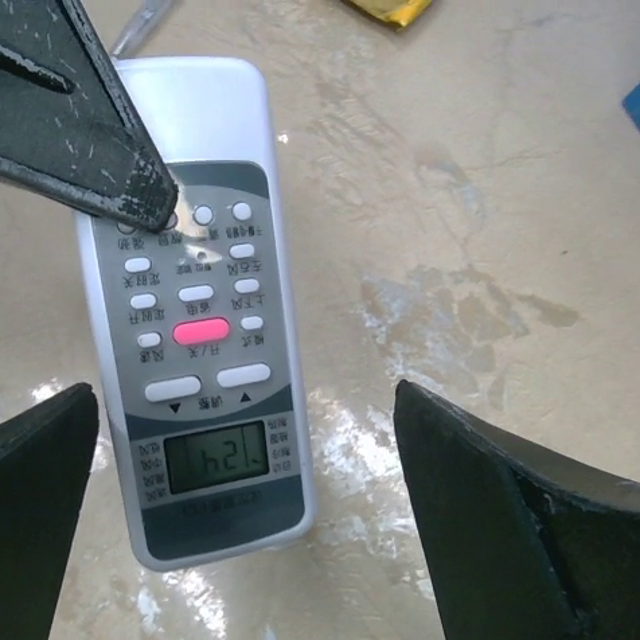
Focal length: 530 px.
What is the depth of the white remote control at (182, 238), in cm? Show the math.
Real span ~ 12.8 cm
Opposite edges: (160, 57), (221, 558)
Span in pixels = sqrt((221 - 160)**2 + (558 - 57)**2) = 505 px
Depth = focal length * real span / span in pixels = 530 * 12.8 / 505 = 13.4 cm
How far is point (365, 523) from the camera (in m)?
0.260
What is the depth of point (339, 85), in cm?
31.8
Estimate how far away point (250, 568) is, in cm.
25.6
